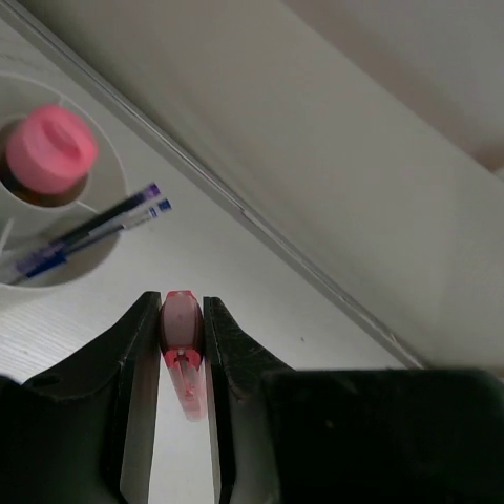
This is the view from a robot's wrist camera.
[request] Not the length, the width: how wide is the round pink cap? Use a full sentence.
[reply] The physical width of the round pink cap comes out to 2.0 inches.
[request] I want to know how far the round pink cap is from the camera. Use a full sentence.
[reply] Looking through the camera, the round pink cap is about 8.5 inches away.
